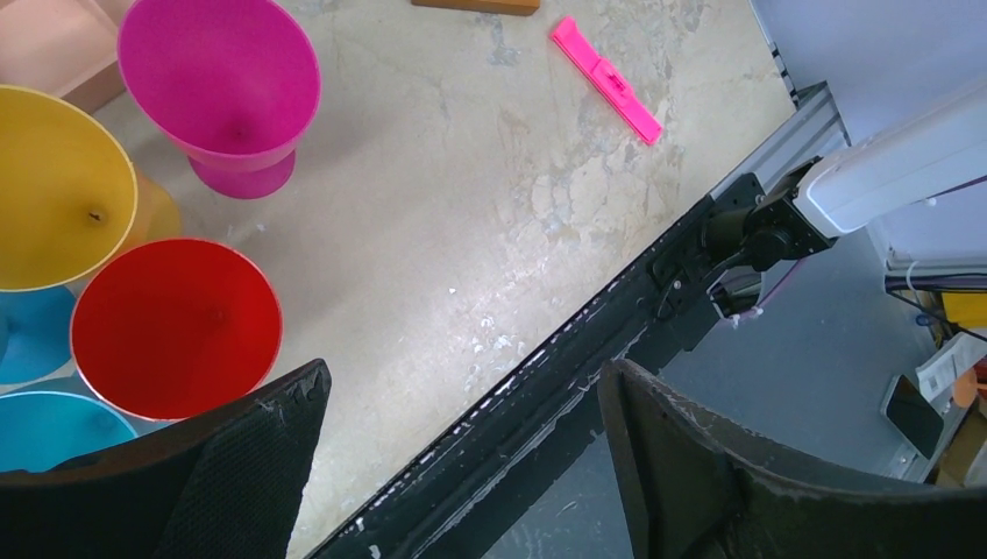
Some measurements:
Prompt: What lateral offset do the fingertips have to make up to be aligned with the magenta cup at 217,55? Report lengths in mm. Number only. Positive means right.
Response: -150

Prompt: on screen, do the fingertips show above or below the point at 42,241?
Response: below

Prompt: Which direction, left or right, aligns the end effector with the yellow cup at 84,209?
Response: left

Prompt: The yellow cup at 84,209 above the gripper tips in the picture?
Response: yes

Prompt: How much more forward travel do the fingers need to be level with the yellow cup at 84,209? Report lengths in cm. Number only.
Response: 15.1

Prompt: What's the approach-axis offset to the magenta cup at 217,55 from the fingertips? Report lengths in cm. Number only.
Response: 19.9

